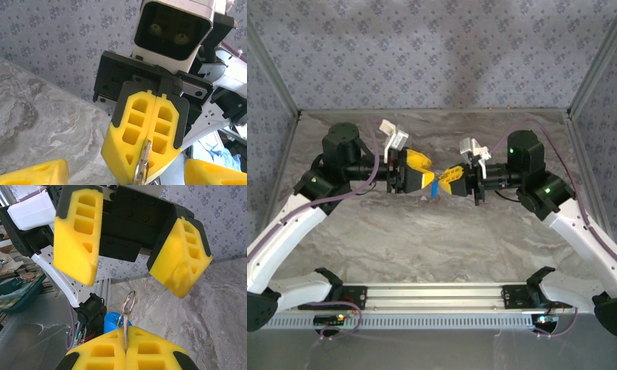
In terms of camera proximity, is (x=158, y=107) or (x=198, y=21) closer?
(x=198, y=21)

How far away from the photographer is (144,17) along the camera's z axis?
11.8 cm

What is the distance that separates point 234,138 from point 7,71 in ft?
4.272

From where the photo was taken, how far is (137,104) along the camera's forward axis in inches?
5.54

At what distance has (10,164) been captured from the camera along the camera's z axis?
0.441 m

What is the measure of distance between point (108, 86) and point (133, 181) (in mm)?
90

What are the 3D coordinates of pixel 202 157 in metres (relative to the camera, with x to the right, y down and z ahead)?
(0.346, 0.286, 0.832)

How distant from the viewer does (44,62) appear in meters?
0.770

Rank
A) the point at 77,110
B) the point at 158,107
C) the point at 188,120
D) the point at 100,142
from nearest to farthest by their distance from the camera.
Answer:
the point at 158,107 → the point at 188,120 → the point at 100,142 → the point at 77,110

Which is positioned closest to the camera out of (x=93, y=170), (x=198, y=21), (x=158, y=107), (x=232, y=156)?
(x=198, y=21)

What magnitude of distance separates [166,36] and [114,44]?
0.596 meters

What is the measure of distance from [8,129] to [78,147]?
0.194m

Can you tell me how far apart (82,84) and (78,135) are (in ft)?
0.836

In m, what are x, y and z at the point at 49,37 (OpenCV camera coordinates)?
(-0.274, -0.203, 0.719)

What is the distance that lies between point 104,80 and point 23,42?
0.700 meters

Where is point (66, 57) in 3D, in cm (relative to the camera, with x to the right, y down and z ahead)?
(-22.0, -13.7, 74.9)

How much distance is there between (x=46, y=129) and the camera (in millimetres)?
564

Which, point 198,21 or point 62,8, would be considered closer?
point 198,21

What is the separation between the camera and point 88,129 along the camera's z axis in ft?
2.132

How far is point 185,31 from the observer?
0.394 feet

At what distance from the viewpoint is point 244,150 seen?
8.846 feet

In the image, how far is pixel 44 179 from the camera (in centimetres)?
6.9
